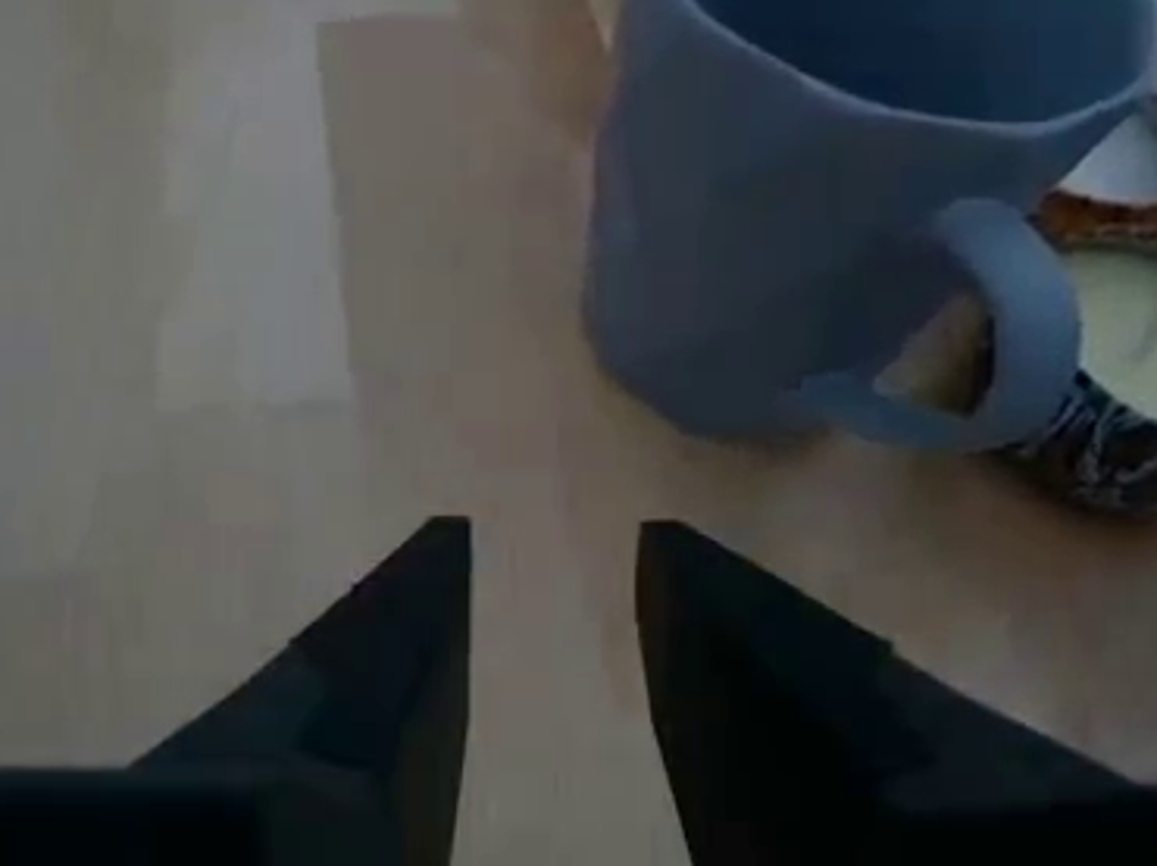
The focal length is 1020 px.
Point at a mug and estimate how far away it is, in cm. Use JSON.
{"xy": [883, 23], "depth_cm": 21.0}
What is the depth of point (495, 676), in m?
0.195
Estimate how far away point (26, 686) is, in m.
0.186
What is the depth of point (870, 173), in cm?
15.9
